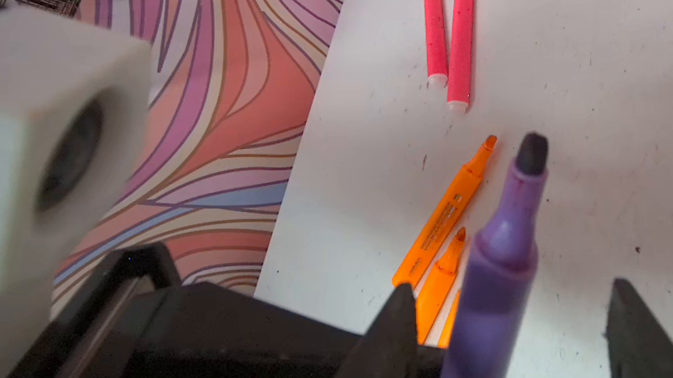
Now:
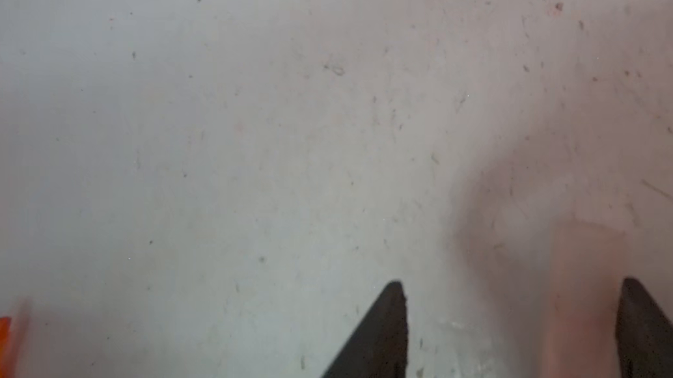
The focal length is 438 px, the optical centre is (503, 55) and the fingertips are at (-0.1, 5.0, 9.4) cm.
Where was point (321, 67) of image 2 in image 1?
out of view
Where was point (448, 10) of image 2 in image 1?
out of view
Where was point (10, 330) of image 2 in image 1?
[495, 145]
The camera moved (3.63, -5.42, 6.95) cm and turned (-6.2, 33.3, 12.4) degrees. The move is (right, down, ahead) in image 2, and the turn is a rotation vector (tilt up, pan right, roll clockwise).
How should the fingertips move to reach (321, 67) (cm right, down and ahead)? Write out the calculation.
In image 1: out of view, so can't triangulate
Depth by eye ≈ 13.4 cm
Right of the camera = (x - centre x) · depth / focal length = (321 - 503) · 13.4 / 438 = -5.6 cm
Down from the camera = (y - centre y) · depth / focal length = (67 - 55) · 13.4 / 438 = 0.4 cm
From the fingertips = (right, down, depth) - fingertips = (-5.6, 0.4, 13.4) - (-0.1, 5.0, 9.4) = (-5.5, -4.6, 4.0) cm
Is that point where the fingertips would close? no
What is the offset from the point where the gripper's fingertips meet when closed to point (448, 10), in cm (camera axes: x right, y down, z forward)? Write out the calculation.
In image 1: out of view, so can't triangulate
Depth by eye ≈ 12.2 cm
Right of the camera = (x - centre x) · depth / focal length = (448 - 503) · 12.2 / 438 = -1.5 cm
Down from the camera = (y - centre y) · depth / focal length = (10 - 55) · 12.2 / 438 = -1.3 cm
From the fingertips = (right, down, depth) - fingertips = (-1.5, -1.3, 12.2) - (-0.1, 5.0, 9.4) = (-1.4, -6.3, 2.8) cm
Is that point where the fingertips would close? no
